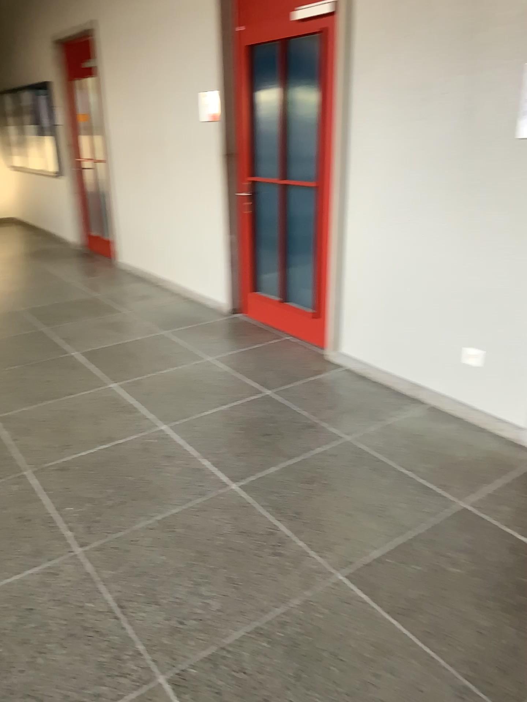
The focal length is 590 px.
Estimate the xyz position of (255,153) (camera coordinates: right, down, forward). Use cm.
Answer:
(-7, -144, 431)

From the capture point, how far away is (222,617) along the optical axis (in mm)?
1877

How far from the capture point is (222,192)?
4.70 m

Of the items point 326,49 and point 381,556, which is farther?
point 326,49

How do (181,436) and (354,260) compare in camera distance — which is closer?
(181,436)

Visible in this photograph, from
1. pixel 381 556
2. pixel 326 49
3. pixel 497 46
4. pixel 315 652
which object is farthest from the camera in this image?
pixel 326 49

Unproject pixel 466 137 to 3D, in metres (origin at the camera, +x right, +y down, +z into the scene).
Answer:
(0.96, -1.01, 2.80)

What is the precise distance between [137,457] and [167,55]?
356 cm

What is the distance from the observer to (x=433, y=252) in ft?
10.2

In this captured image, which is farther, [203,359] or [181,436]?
[203,359]

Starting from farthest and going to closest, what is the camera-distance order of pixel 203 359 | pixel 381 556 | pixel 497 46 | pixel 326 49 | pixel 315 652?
1. pixel 203 359
2. pixel 326 49
3. pixel 497 46
4. pixel 381 556
5. pixel 315 652

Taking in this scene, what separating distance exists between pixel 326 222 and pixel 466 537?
2231mm

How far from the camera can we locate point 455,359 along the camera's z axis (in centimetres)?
313

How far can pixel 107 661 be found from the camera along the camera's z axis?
173cm

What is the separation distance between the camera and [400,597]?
6.37 feet

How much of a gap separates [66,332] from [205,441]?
2.07m

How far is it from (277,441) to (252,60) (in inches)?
108

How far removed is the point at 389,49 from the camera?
3.05m

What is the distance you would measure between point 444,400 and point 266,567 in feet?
5.21

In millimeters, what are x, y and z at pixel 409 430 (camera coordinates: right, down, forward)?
(744, 421, 3021)

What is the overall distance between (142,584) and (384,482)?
1117 mm

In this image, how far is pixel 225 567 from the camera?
209 centimetres

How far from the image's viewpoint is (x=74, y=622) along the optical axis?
1870mm
